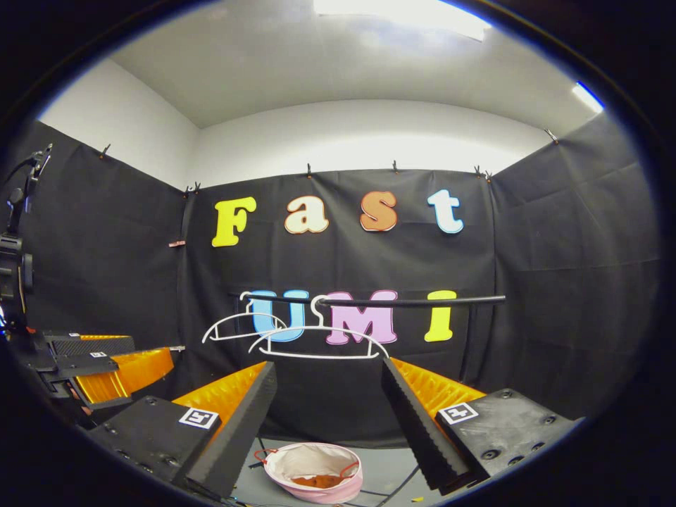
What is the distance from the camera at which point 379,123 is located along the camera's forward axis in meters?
1.620

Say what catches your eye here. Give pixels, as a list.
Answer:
- garment [317,481]
- hamper [296,462]
- grey floor [382,469]

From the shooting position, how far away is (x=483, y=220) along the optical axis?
3.614 ft

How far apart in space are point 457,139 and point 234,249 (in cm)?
202.8

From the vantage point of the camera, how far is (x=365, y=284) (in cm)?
107.0

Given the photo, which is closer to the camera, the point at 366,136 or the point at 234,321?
the point at 234,321

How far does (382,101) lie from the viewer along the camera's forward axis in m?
1.706

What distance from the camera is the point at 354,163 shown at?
1.359 m

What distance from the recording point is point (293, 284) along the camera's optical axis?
43.05 inches

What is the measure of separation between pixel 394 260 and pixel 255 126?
1832 millimetres

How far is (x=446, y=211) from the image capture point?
44.31 inches

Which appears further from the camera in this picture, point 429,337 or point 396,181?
point 396,181

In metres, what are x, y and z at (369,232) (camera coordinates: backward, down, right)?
(-1.128, -0.119, 0.159)

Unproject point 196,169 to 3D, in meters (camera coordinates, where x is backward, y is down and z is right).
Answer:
(-1.601, -0.879, -1.262)

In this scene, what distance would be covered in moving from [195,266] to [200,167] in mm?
1150

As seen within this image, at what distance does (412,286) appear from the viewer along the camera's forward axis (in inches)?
41.34

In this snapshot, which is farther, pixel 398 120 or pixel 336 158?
pixel 398 120

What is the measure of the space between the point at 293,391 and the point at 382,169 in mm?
1481
